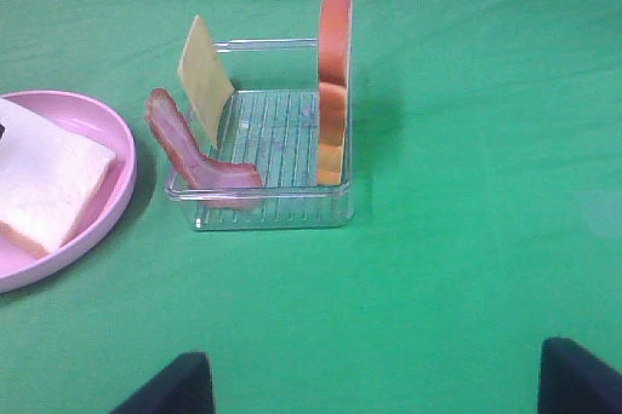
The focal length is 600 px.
Are the gripper's fingertips right or left of the bacon at 201,172 from this viewpoint?
Right

Would moving the gripper left take it away from the plate at 7,269?
No

Relative to the gripper, is the bread at 43,176 positioned on the left or the right in this image?
Left

Going by the picture alone, is the bread at 43,176 up or down from the plate at 7,269? One word.
Up

In the displayed image, does the plate at 7,269 lie down or up relative to the bacon at 201,172?
Down

